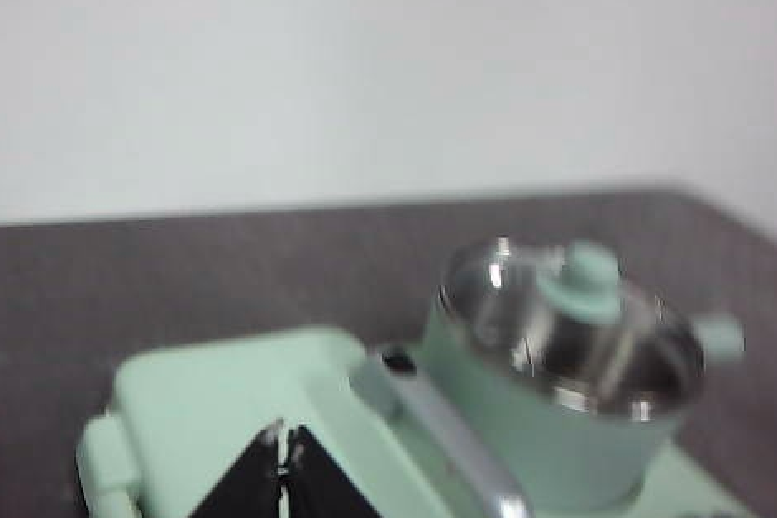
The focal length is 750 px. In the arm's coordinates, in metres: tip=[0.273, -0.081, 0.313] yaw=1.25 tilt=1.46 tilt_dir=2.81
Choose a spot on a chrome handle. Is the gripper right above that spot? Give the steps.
Chrome handle: at (390, 383)
Spot straight below the gripper: below the picture
Offset right in the picture: about 0.076 m
Offset up in the picture: about 0.233 m
Picture right, in the arm's axes = (cos(yaw), sin(yaw)) = (cos(1.25), sin(1.25)) = (0.315, 0.949)
Picture up, in the arm's axes = (-sin(yaw), cos(yaw)) = (-0.949, 0.315)
Move = offset right * picture right + offset up * picture up = 0.076 * (0.315, 0.949) + 0.233 * (-0.949, 0.315) = (-0.197, 0.146) m
Target = tip + move = (0.273, -0.081) + (-0.197, 0.146) = (0.076, 0.065) m
Distance to move = sqrt((-0.197)^2 + 0.146^2) = 0.245 m
Lined up (within 0.02 m)? 0.245 >= 0.02, so no
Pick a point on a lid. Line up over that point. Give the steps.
Lid: at (581, 308)
Spot straight below the gripper: below the picture
Offset right in the picture: about 0.182 m
Offset up in the picture: about 0.265 m
Picture right, in the arm's axes = (cos(yaw), sin(yaw)) = (cos(1.25), sin(1.25)) = (0.315, 0.949)
Picture up, in the arm's axes = (-sin(yaw), cos(yaw)) = (-0.949, 0.315)
Move = offset right * picture right + offset up * picture up = 0.182 * (0.315, 0.949) + 0.265 * (-0.949, 0.315) = (-0.194, 0.256) m
Target = tip + move = (0.273, -0.081) + (-0.194, 0.256) = (0.079, 0.175) m
Distance to move = sqrt((-0.194)^2 + 0.256^2) = 0.321 m
Already lined up (within 0.02 m)? 0.321 >= 0.02, so no
